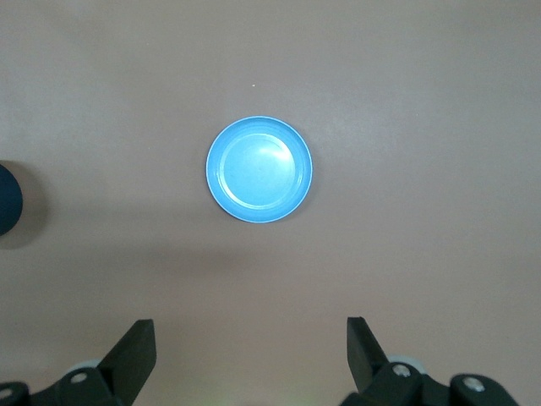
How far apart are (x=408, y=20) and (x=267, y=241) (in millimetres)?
490

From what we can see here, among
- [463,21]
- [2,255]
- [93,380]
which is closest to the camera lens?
[93,380]

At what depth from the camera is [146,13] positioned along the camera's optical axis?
59.6 centimetres

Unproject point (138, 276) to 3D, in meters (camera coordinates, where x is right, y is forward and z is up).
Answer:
(-0.273, 0.662, -0.146)

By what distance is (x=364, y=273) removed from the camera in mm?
659

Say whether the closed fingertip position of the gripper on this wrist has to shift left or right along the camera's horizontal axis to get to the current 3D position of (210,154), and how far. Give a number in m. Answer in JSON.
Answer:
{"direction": "left", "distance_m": 0.104}

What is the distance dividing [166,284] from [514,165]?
72.5 cm

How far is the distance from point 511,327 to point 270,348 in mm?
504

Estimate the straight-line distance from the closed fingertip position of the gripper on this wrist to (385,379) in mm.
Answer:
78

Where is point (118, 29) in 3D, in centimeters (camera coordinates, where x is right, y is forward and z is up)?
(-28.5, 60.0, 32.4)

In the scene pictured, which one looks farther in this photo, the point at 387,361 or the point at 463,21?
the point at 463,21

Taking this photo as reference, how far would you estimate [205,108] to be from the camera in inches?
24.33

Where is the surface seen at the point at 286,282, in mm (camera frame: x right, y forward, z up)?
(27, 662, -157)

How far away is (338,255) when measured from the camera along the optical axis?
2.146 ft

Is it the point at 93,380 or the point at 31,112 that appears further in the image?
the point at 31,112

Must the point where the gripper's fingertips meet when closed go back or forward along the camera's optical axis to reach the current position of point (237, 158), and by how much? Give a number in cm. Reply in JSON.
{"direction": "forward", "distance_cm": 46.2}

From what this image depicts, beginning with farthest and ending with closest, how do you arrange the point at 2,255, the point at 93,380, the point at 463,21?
the point at 2,255
the point at 463,21
the point at 93,380

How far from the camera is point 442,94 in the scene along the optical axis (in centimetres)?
61.3

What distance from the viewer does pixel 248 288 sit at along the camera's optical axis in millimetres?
664

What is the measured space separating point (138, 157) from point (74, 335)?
0.398 metres

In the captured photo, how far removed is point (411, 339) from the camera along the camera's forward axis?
67.7 cm

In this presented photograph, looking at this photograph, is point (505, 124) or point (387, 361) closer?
point (387, 361)

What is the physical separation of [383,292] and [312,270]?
6.01 inches

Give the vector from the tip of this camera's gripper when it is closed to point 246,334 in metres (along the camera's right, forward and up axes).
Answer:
(-0.044, 0.513, -0.210)

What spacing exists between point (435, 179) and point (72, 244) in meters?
0.733

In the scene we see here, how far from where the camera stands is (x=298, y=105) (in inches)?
24.27

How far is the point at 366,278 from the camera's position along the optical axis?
2.165 feet
